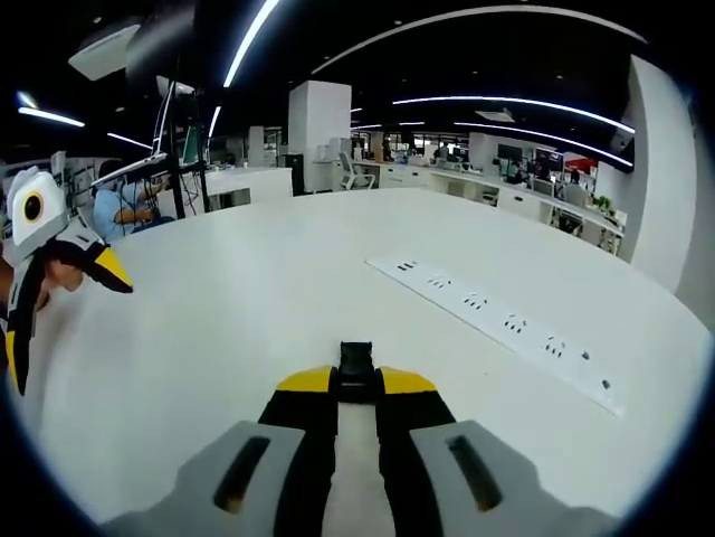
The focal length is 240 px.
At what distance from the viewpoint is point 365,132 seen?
510.9 cm

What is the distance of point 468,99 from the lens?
3482 mm

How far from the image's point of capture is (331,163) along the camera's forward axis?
13.815 ft

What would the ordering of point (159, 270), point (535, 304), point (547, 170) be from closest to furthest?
point (535, 304) → point (159, 270) → point (547, 170)

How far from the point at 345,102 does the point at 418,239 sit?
515.4 cm

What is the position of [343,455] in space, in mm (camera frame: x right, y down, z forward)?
(-6, 88, 85)

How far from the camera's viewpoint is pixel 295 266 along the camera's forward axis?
25.3 cm

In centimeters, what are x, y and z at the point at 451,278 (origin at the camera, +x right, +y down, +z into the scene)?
(10.0, 1.1, 23.5)

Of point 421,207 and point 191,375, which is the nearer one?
point 191,375

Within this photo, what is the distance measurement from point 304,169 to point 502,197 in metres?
3.855

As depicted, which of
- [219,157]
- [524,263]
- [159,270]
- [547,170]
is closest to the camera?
[159,270]

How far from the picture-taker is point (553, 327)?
15.3cm

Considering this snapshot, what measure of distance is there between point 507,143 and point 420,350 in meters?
5.500

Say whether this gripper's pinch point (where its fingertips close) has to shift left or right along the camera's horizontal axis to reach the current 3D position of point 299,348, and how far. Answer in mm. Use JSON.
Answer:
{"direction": "left", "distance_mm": 49}

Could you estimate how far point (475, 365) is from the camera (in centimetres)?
13.1

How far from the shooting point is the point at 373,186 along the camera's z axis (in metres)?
3.119

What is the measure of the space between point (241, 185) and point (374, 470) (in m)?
2.091

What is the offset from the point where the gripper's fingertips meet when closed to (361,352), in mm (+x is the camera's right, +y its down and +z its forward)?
(-8, -4, 9)

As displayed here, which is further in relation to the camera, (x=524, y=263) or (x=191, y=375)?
(x=524, y=263)

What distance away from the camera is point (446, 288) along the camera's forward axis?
21.6 cm

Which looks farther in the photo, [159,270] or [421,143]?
[421,143]

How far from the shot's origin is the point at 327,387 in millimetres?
91

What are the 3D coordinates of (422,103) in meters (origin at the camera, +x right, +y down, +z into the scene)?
(1.542, -3.827, 4.374)

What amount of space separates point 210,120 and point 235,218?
593.5 cm

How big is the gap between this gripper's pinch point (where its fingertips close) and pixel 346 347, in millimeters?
23

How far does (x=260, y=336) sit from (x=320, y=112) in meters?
5.011

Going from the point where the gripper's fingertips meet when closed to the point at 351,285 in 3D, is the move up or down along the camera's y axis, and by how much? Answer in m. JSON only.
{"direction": "up", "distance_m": 0.038}
